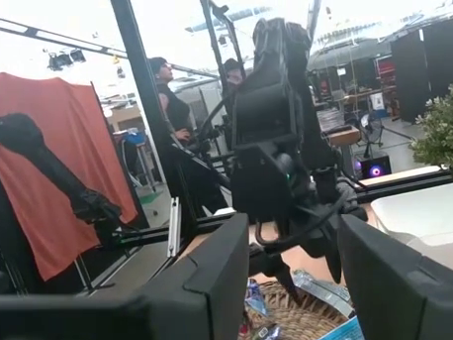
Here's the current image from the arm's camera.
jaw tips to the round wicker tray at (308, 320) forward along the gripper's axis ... 21.2 centimeters
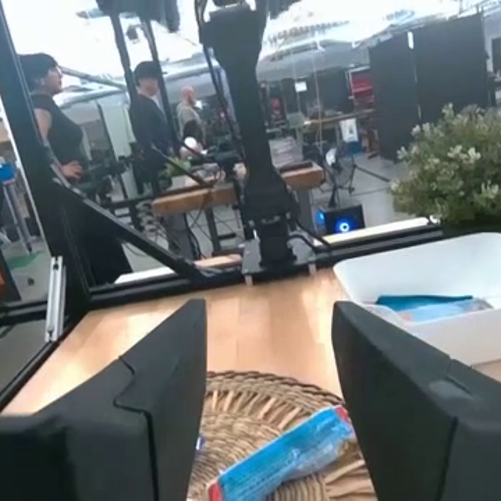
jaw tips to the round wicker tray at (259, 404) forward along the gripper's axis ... 25.3 centimeters
